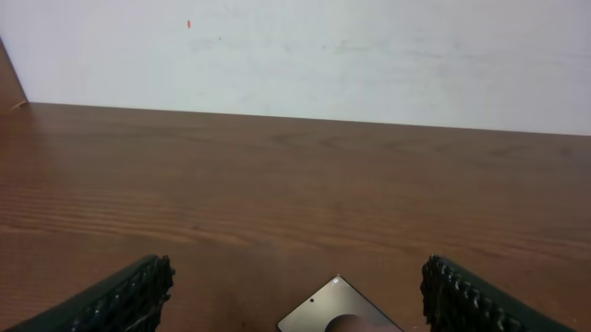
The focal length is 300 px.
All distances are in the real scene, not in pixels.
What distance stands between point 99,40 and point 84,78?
0.292ft

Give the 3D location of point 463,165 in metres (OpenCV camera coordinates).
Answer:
(0.272, -0.002, 0.491)

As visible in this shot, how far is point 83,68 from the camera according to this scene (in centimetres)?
57.3

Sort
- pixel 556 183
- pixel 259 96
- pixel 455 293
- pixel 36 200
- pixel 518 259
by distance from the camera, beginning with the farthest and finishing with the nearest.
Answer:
pixel 259 96, pixel 556 183, pixel 36 200, pixel 518 259, pixel 455 293

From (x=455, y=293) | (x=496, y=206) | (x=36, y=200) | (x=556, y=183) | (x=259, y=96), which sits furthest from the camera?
(x=259, y=96)

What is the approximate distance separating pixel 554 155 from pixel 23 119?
3.199ft

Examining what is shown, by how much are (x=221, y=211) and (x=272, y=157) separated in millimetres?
146

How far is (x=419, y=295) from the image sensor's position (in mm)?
279

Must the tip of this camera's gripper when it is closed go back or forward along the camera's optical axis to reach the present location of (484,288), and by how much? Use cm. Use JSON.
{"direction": "back", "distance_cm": 2.4}

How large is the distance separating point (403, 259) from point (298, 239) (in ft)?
0.369

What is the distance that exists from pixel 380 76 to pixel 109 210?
49.7 cm

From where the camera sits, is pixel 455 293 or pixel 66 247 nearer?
pixel 455 293

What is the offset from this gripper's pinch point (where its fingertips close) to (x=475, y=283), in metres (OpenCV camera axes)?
(0.045, -0.005, -0.022)

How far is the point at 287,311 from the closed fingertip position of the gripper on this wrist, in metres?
0.187

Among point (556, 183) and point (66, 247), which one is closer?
point (66, 247)

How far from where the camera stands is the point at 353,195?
40.4 centimetres

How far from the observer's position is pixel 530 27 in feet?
1.733

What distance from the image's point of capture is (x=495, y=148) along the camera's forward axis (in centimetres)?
55.6

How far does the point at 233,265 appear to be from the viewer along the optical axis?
0.296 meters

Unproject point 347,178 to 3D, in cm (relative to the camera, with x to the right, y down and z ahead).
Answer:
(7.3, 1.7, 43.9)

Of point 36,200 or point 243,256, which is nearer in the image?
point 243,256

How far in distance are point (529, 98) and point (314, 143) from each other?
1.476 feet

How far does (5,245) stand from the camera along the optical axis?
299mm

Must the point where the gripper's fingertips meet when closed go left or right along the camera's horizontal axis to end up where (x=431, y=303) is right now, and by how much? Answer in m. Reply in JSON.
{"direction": "right", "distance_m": 0.042}

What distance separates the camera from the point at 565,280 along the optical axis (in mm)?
303

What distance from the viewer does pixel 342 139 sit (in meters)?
0.544

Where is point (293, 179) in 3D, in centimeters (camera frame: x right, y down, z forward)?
(-0.7, 1.8, 43.1)
